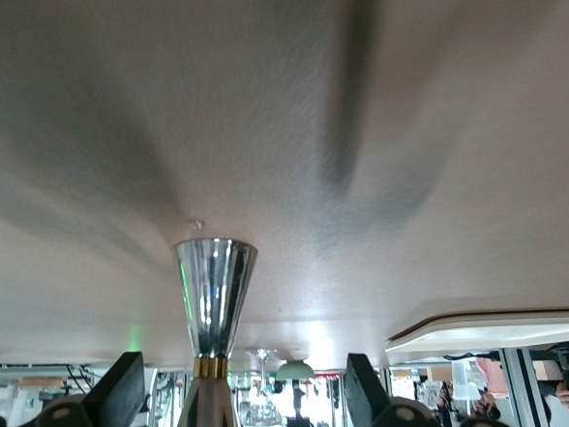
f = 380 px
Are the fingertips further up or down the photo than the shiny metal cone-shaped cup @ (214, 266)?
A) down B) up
A
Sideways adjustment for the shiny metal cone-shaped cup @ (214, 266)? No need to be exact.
left by 13 mm
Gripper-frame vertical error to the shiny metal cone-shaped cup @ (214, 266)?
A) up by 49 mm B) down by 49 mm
A
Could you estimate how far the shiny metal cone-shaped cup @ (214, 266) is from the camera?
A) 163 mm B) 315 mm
A
